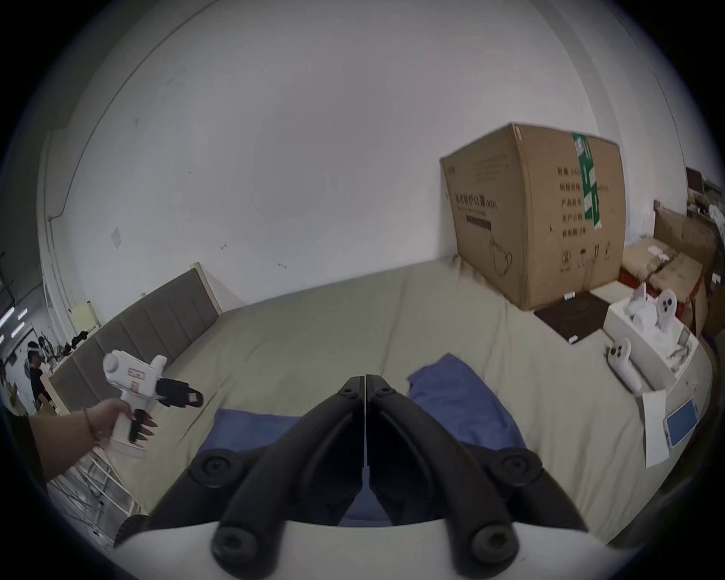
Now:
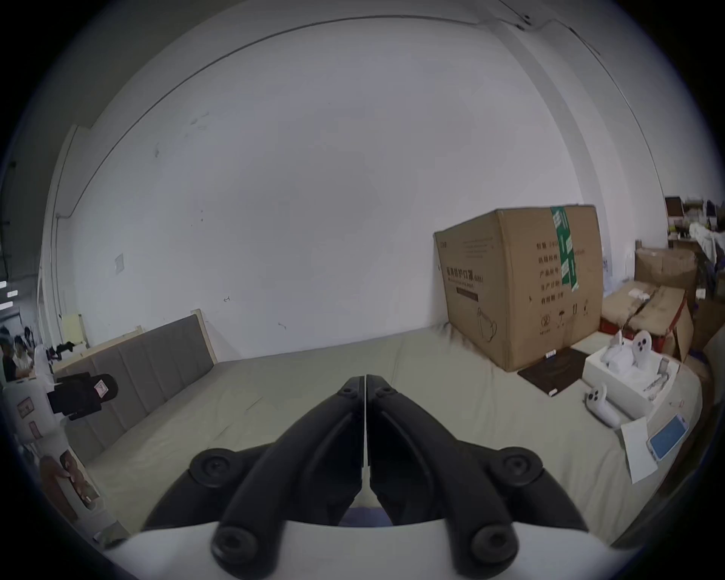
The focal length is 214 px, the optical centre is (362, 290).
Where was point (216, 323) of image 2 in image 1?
[216, 273]
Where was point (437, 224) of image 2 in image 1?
[443, 149]
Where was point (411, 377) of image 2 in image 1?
[416, 313]
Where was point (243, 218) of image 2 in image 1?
[231, 160]
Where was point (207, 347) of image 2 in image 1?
[210, 299]
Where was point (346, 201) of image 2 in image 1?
[340, 128]
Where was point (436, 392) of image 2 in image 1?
[444, 330]
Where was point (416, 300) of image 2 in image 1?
[422, 230]
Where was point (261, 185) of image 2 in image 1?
[246, 124]
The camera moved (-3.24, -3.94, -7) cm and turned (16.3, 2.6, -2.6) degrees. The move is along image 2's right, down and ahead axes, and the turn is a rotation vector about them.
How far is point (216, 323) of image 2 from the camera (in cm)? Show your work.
In image 1: (216, 273)
Lens distortion: too large to triangulate
Estimated depth: about 117.4 cm
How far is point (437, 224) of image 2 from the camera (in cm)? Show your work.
In image 1: (443, 149)
Lens distortion: too large to triangulate
Estimated depth: about 107.3 cm
